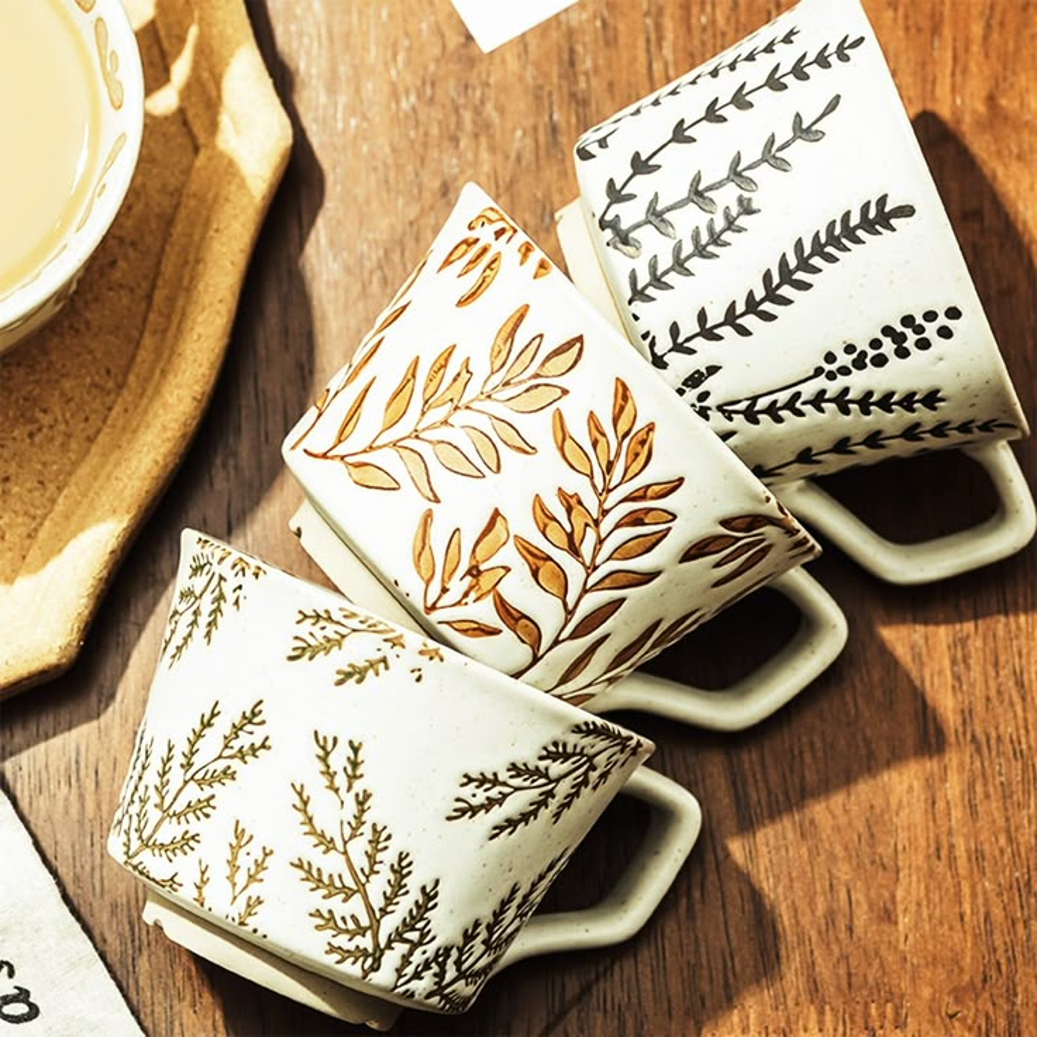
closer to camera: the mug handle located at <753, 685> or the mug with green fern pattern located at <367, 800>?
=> The mug with green fern pattern.
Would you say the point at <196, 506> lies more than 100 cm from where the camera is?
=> No.
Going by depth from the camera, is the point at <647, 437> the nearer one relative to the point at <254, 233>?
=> Yes.
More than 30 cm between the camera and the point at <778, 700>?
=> Yes.
